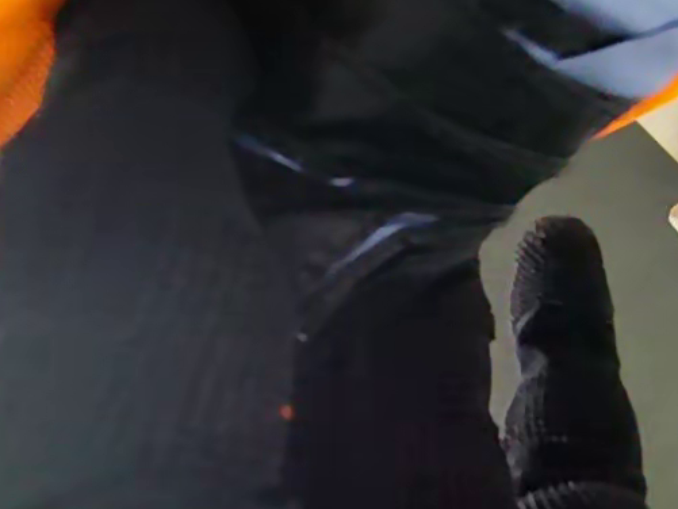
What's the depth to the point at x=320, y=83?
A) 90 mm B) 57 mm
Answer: A) 90 mm
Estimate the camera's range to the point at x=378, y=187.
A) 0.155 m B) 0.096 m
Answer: B) 0.096 m
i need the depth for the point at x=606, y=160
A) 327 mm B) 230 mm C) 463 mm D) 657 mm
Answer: D) 657 mm
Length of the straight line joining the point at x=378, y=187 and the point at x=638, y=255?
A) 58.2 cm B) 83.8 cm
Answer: A) 58.2 cm
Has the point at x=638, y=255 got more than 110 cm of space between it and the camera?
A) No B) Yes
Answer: A) No
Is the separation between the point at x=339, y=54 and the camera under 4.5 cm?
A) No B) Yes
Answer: A) No
